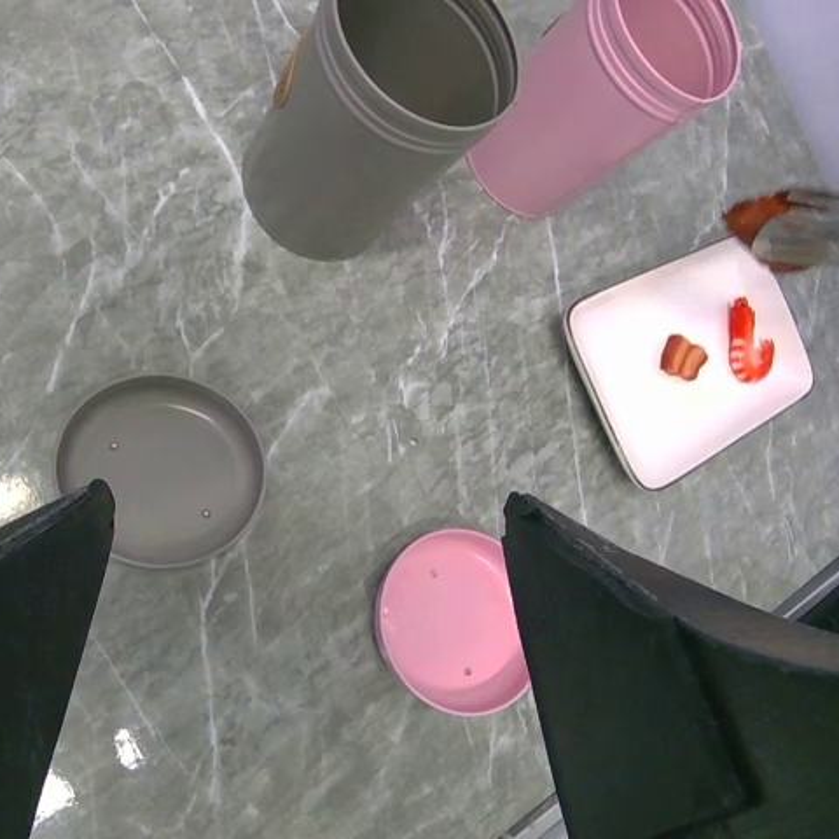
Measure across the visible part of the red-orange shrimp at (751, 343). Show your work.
Real size: about 6.2 cm
Edge pixels: (751, 310), (751, 381)
Size in pixels = 381 - 310 = 71 px
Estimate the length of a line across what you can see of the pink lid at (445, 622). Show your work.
Real size: about 11.0 cm
Edge pixels: (426, 534), (465, 715)
Size in pixels = sqrt((465 - 426)^2 + (715 - 534)^2) = 185 px
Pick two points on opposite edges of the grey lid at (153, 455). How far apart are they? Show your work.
Real size: about 11.4 cm
Edge pixels: (100, 391), (229, 546)
Size in pixels = sqrt((229 - 100)^2 + (546 - 391)^2) = 202 px
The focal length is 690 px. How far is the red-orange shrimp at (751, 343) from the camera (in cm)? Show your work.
Depth = focal length * real size / size in pixels = 690 * 6.2 / 71 = 60.3 cm
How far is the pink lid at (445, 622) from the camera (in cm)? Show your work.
Depth = focal length * real size / size in pixels = 690 * 11.0 / 185 = 41.0 cm
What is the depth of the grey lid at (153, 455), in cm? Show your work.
Depth = focal length * real size / size in pixels = 690 * 11.4 / 202 = 38.9 cm
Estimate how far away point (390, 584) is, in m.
0.430
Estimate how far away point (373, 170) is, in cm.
35.8
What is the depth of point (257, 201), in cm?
43.8
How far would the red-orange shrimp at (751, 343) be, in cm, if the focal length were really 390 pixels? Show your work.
Depth = focal length * real size / size in pixels = 390 * 6.2 / 71 = 34.1 cm
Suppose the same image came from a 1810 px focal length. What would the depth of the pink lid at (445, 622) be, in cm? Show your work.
Depth = focal length * real size / size in pixels = 1810 * 11.0 / 185 = 107.6 cm
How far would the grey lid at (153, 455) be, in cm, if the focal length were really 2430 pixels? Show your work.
Depth = focal length * real size / size in pixels = 2430 * 11.4 / 202 = 137.1 cm
